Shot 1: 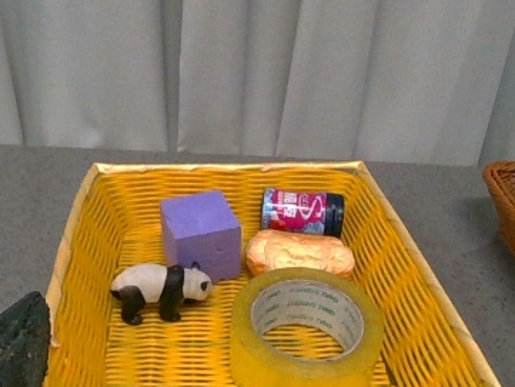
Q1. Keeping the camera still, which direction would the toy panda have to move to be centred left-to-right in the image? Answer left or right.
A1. right

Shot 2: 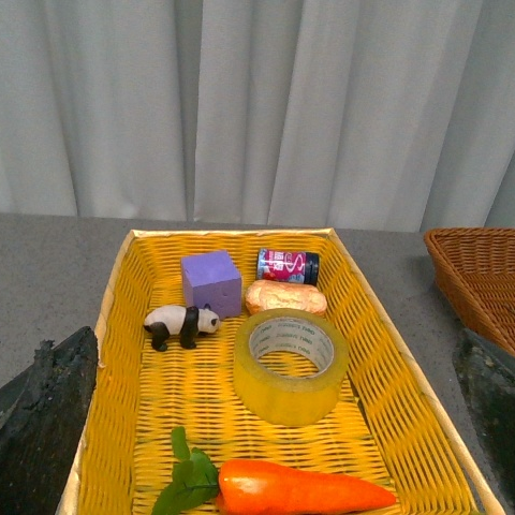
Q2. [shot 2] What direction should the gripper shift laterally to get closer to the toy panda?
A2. left

